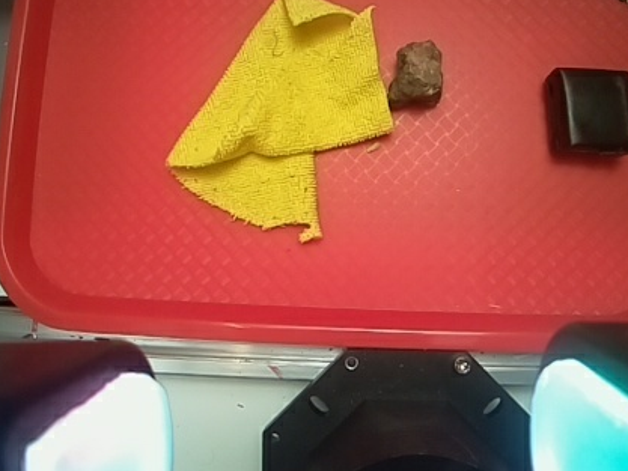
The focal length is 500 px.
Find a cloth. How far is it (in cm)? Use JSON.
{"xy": [283, 110], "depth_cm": 29.3}
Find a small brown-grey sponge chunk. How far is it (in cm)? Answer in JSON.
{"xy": [417, 74], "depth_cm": 27.2}
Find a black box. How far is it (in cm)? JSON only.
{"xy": [591, 110], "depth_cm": 27.6}
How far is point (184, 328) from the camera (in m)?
0.282
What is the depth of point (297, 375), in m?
0.286
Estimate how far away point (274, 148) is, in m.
0.289
